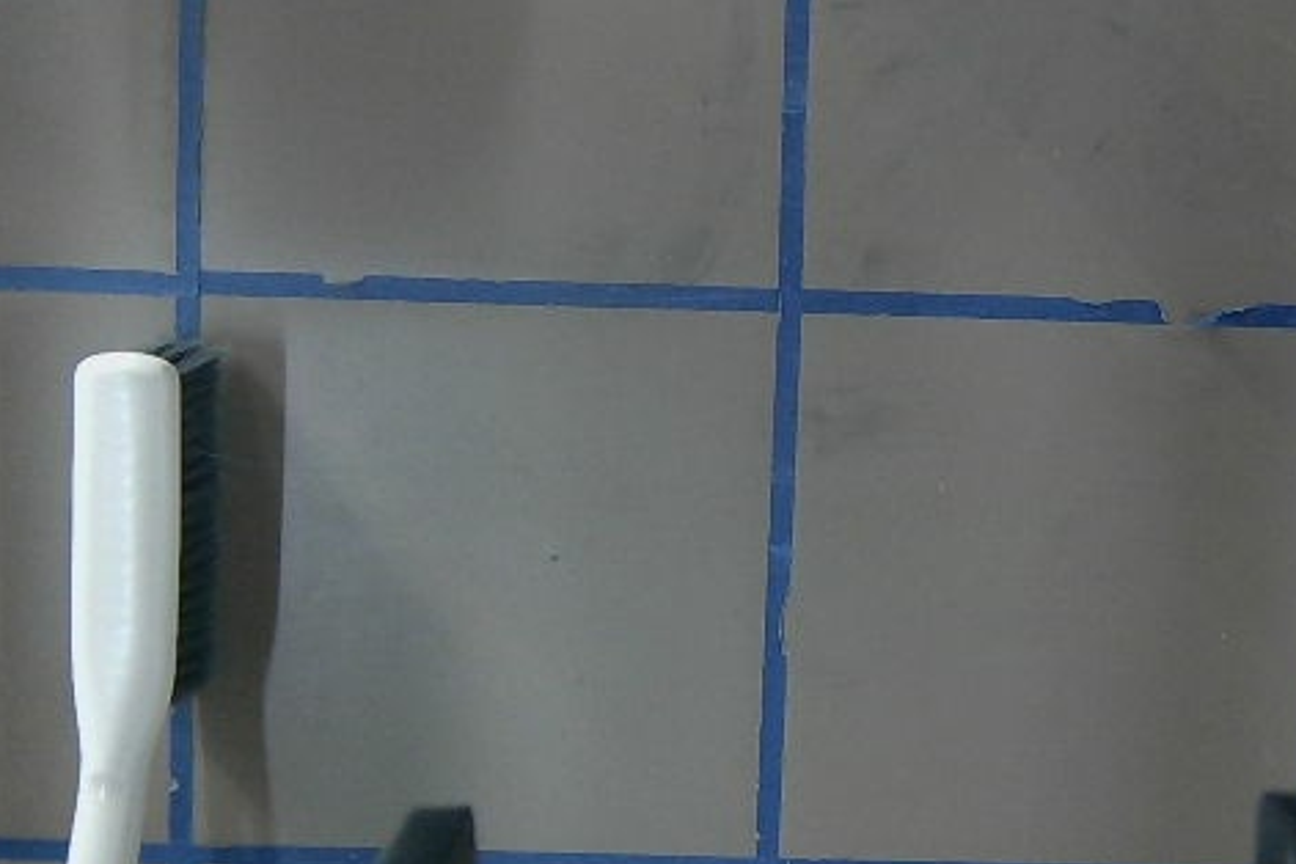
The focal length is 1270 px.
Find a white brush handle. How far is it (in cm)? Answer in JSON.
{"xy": [127, 392], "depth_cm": 46.2}
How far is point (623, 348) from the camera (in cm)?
51.7
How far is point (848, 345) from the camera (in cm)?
51.8
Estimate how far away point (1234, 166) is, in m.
0.515
